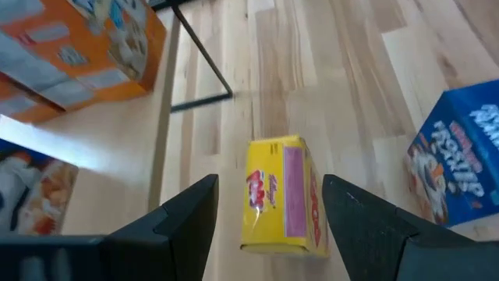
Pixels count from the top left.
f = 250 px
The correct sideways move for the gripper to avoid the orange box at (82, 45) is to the right.
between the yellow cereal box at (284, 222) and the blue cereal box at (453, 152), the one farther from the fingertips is the blue cereal box.
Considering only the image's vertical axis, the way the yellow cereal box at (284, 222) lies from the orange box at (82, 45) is down.
